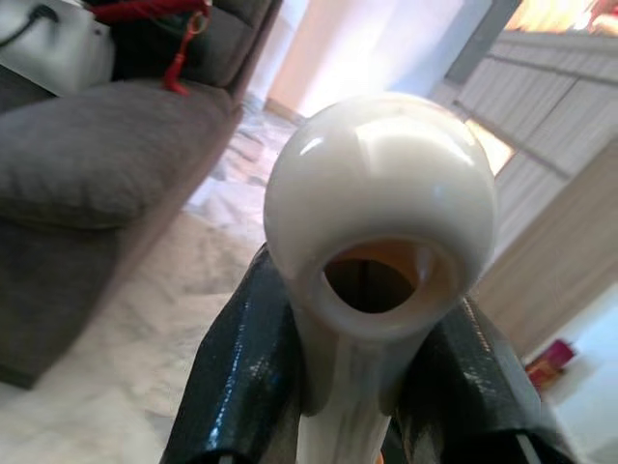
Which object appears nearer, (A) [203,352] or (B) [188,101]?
(A) [203,352]

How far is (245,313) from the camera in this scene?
65mm

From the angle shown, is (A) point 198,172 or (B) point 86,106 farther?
(A) point 198,172

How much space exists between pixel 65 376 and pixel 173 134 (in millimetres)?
544

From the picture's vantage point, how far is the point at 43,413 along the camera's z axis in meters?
0.75

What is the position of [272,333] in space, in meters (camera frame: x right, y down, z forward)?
(-0.006, 0.016, 0.063)

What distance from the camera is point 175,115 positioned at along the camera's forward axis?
2.474 feet

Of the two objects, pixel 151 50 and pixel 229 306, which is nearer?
pixel 229 306

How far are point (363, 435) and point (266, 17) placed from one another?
3.784ft

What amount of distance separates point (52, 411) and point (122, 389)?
12.4 cm

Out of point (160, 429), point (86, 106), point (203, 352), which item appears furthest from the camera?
point (160, 429)

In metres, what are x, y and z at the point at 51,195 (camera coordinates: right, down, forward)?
(-0.328, -0.044, 0.492)

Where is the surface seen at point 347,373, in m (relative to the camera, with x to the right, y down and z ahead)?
(0.006, 0.023, 0.063)

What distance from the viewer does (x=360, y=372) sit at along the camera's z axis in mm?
62

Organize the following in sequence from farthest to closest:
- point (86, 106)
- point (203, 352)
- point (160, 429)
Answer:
point (160, 429) → point (86, 106) → point (203, 352)

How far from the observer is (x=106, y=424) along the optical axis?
2.540ft

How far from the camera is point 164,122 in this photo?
0.72 meters

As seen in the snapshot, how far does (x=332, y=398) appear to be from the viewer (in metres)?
0.07

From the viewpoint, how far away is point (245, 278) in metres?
0.07

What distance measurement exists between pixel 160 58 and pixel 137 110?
202 millimetres

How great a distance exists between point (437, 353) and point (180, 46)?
892mm

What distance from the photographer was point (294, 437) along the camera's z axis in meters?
0.07

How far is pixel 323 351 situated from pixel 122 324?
3.369ft
